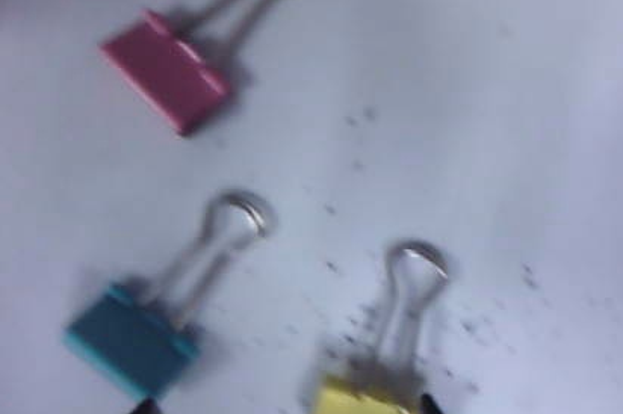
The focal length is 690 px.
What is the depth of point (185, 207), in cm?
15.9
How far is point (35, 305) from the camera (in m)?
0.160
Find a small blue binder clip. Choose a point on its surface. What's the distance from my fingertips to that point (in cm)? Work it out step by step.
Where the fingertips would meet: pixel (295, 405), depth ≈ 9.6 cm
Small blue binder clip: pixel (136, 343), depth ≈ 15.1 cm
Forward = object depth - fingertip depth = 15.1 - 9.6 = 5.5 cm
Right of the fingertips ≈ -4.0 cm
Down from the fingertips ≈ 0.8 cm
Straight-line distance = √(forward² + right² + down²) = √(5.5² + (-4.0)² + 0.8²) = 6.8 cm
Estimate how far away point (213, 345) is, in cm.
15.9
